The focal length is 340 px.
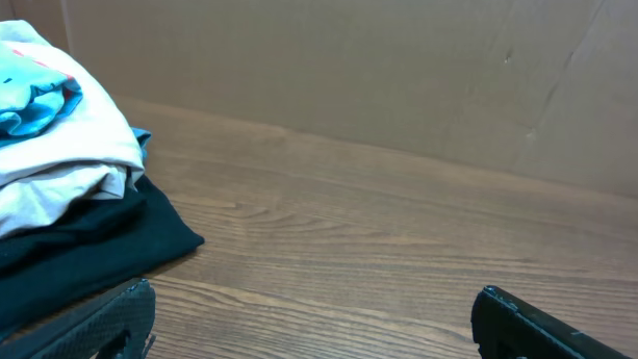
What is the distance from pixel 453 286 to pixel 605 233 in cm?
33.3

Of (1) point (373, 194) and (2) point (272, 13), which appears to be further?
(2) point (272, 13)

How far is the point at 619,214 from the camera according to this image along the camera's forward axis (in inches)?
22.57

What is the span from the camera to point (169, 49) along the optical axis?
56.0 centimetres

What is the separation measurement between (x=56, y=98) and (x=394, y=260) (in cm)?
34.5

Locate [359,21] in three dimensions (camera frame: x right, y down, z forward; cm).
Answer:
(6.4, -24.8, 52.8)

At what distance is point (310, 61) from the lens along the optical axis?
0.562 meters

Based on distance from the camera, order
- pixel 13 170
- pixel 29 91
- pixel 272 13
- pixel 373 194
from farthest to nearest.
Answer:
1. pixel 272 13
2. pixel 373 194
3. pixel 29 91
4. pixel 13 170

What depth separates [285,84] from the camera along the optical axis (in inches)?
22.92

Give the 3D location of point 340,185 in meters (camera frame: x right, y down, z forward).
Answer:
(0.031, 0.009, 0.481)

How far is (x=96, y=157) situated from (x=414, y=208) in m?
0.374

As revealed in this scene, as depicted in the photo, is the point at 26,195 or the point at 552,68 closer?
the point at 26,195

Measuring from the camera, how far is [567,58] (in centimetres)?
54.5

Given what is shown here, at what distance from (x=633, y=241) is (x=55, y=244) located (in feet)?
2.339

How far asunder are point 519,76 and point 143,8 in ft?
2.043

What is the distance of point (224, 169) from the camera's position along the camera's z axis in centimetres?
45.7

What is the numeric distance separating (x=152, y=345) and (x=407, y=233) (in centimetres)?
29.1

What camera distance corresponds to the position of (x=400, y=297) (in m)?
0.323

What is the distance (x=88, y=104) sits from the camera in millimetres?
298

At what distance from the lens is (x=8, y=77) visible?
247 millimetres

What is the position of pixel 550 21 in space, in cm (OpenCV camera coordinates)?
(35.9, -24.6, 52.1)

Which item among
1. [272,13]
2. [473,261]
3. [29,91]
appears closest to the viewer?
[29,91]
